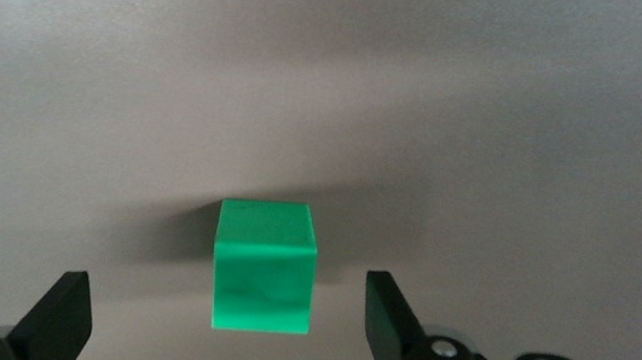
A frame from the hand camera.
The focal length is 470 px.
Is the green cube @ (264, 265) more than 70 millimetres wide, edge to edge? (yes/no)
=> No
